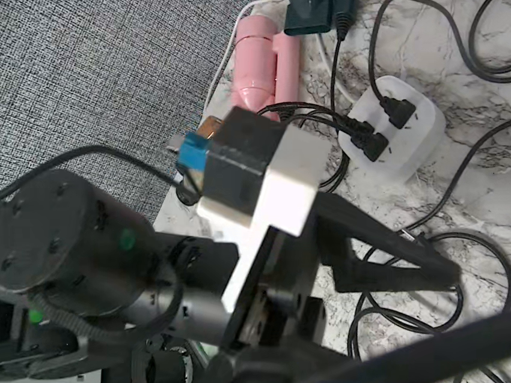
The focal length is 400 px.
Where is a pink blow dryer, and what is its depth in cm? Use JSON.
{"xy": [266, 65], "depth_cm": 60.6}
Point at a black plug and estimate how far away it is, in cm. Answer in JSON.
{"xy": [398, 107], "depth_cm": 42.2}
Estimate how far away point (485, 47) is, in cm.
42.6
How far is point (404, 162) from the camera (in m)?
0.42
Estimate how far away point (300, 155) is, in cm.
16.7
